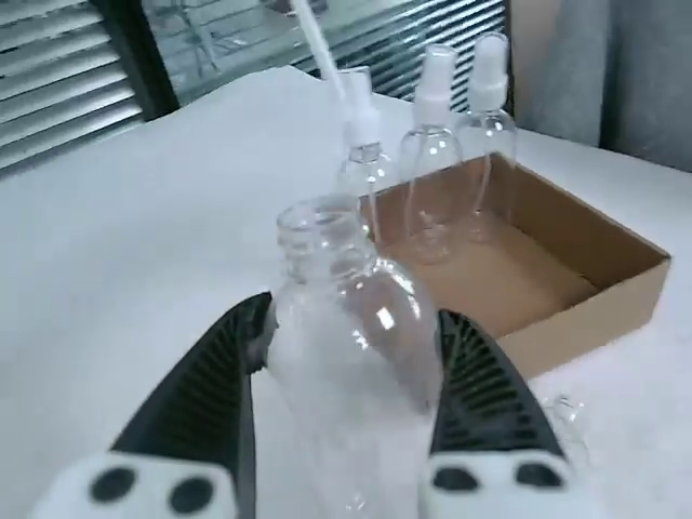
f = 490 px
The depth of the surface at (241, 360) is 111 millimetres.
The surface at (587, 332) lies at roughly 273 millimetres from the camera.
Between the surface at (611, 330) and the surface at (314, 322), the one lying at greater depth is the surface at (611, 330).
As far as I can tell, the surface at (109, 212) is 480 millimetres from the camera.
A straight line from the surface at (241, 360) to the surface at (611, 330) would be 245 millimetres long.
